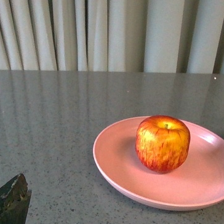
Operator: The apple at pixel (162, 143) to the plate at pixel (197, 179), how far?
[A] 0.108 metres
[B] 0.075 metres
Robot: B
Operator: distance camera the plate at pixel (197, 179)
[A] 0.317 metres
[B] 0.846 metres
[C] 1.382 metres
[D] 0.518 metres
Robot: A
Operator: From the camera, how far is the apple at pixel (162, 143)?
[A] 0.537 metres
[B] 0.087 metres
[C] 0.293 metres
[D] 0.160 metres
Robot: C
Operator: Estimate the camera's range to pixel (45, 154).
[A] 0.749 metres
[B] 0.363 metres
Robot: B
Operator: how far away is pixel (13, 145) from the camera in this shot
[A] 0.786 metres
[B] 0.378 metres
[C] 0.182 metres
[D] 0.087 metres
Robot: B
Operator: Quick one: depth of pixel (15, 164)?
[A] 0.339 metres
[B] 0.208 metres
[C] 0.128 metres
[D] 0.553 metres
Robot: A
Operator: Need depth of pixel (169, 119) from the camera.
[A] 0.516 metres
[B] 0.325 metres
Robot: B
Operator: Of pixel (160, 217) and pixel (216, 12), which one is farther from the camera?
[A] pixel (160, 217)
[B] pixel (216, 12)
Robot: B
